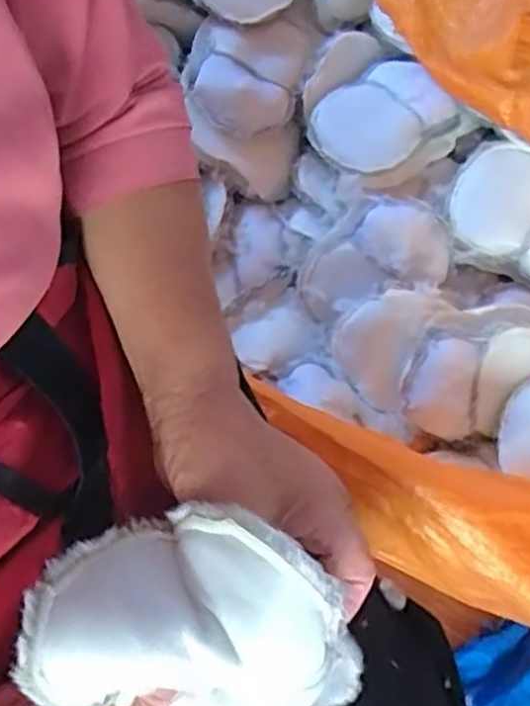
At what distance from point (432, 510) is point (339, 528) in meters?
0.308

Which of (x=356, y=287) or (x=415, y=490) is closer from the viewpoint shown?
(x=415, y=490)

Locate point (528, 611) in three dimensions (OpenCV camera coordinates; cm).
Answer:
(22.6, 22.0, 64.0)

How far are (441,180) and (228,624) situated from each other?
2.113 feet

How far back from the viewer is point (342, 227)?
32.11 inches

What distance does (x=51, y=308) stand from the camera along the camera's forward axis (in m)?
0.366

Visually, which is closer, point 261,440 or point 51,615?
point 51,615

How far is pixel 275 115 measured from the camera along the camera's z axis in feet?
2.668

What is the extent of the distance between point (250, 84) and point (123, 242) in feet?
1.643

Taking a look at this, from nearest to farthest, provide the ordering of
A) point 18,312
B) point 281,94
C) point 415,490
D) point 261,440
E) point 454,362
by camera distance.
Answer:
point 18,312
point 261,440
point 415,490
point 454,362
point 281,94

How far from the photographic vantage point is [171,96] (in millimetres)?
381

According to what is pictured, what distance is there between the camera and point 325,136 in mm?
821

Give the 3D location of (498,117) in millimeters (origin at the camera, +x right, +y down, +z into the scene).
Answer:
(144, -145, 427)

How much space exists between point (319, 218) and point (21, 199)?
0.579 m

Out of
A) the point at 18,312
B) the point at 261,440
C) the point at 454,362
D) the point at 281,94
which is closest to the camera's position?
the point at 18,312

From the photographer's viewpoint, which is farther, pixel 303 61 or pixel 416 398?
pixel 303 61

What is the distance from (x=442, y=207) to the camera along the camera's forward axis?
0.803 metres

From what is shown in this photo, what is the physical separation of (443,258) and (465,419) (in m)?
0.177

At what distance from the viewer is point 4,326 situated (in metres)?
0.294

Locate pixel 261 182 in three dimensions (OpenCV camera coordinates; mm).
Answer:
(-4, -201, 817)

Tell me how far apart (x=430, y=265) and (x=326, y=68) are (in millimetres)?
273

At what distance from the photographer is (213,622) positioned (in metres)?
0.300

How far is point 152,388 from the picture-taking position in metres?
0.357
